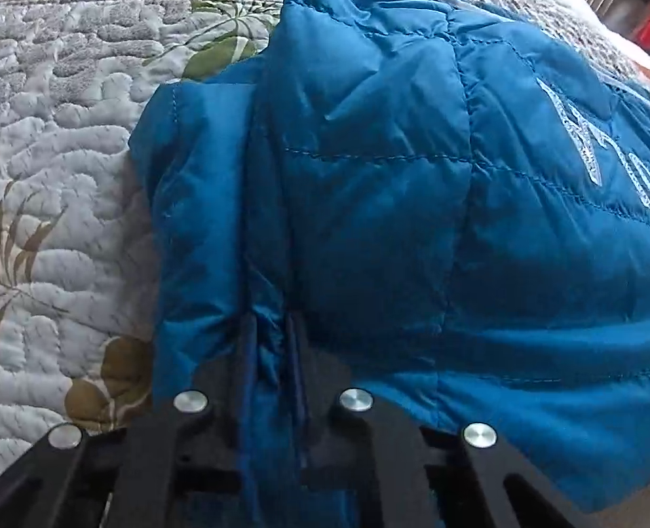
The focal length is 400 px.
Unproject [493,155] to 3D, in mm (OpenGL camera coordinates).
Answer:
(54, 32, -115)

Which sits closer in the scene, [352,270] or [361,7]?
[352,270]

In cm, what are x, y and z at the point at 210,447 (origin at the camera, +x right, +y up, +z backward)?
(-2.0, -3.5, -6.8)

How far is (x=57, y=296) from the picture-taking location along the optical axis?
0.128 m

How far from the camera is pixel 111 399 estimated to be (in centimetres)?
12.2

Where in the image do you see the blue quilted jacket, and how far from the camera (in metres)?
[432, 205], 0.112 metres

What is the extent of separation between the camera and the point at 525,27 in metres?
0.158

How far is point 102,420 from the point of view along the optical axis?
0.119m

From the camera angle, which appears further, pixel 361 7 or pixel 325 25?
pixel 361 7

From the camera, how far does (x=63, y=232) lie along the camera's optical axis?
136 mm

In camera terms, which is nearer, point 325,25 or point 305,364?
point 305,364

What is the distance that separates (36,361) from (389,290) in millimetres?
127

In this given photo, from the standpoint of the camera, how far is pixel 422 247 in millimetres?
113

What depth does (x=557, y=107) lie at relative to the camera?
0.450 ft

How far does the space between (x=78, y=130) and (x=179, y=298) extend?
110 millimetres

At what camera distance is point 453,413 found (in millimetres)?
117

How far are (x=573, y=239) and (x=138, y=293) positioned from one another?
0.155 m

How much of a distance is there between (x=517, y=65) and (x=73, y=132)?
198mm
